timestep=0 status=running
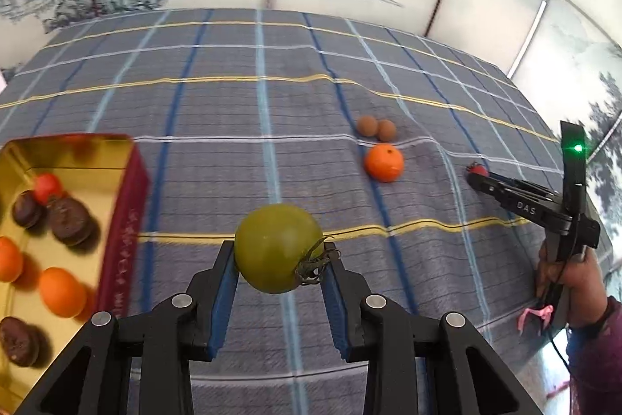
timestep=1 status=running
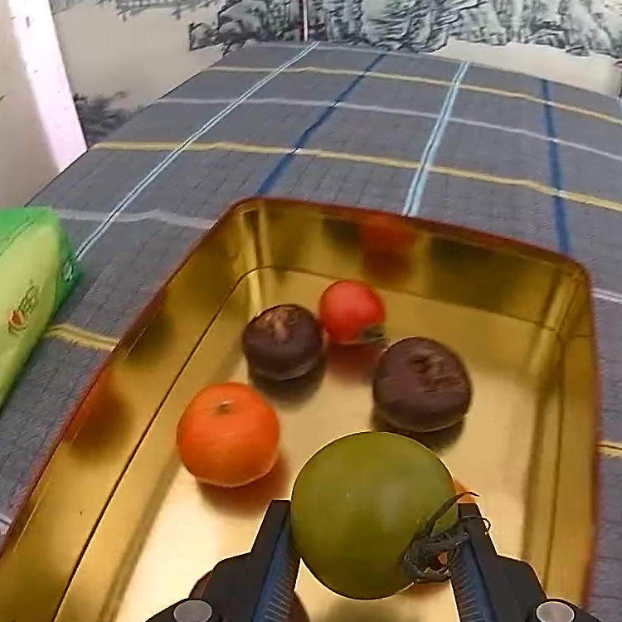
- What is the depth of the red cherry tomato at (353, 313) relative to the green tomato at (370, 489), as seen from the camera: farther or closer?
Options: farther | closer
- farther
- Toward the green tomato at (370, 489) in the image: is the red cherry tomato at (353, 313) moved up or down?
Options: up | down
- down
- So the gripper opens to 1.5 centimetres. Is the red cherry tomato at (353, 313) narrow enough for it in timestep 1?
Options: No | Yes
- No
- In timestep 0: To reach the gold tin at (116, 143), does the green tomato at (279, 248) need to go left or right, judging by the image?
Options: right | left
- left
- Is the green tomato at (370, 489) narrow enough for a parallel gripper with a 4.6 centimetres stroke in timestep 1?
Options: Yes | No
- Yes
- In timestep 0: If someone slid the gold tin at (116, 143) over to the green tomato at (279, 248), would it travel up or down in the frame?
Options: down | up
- down
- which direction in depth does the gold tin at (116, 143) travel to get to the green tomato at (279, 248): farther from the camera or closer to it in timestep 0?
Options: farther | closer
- closer
